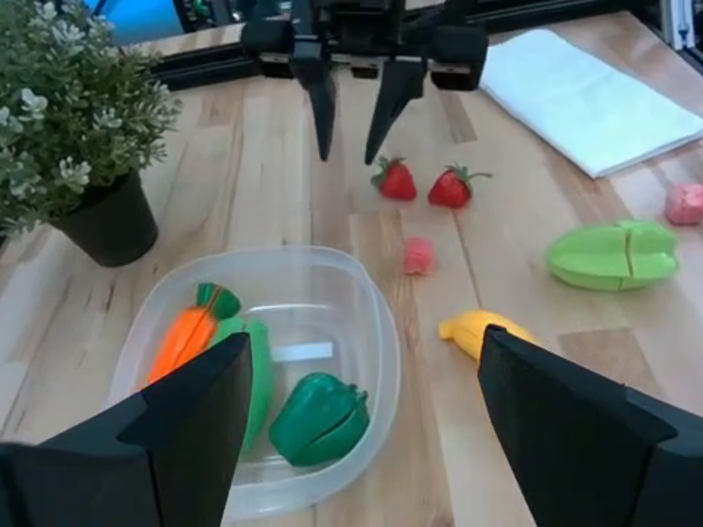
What's the distance from my viewpoint to point (447, 344)?
12.9 inches

Which one is farther, camera-wise: point (255, 150) or point (254, 297)?
point (255, 150)

For this image, determine the depth of point (369, 401).
10.7 inches

Estimate depth: point (252, 114).
22.3 inches

Point (252, 114) to point (369, 401), how far?
16.2 inches

Give me the depth of point (207, 475).
3.0 inches

Camera-to-point (289, 296) range?
14.4 inches

